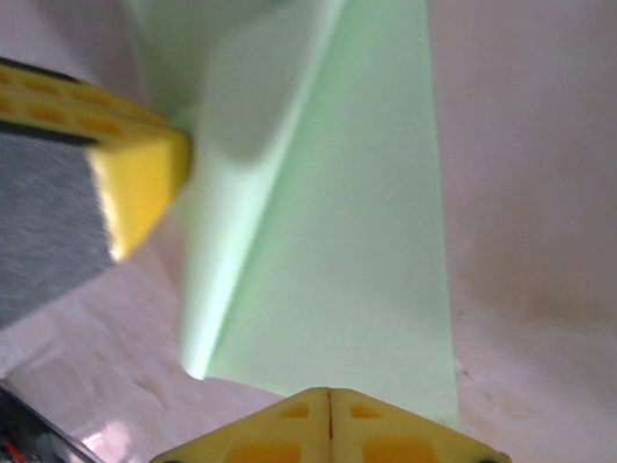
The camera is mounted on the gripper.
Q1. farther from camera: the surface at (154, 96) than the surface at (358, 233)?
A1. yes

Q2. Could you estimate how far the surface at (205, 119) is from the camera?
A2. ~5.3 in

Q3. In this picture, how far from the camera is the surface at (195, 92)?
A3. ~5.4 in

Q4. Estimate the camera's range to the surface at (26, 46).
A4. ~7.5 in

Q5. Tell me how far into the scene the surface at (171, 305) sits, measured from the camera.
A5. ~7.2 in

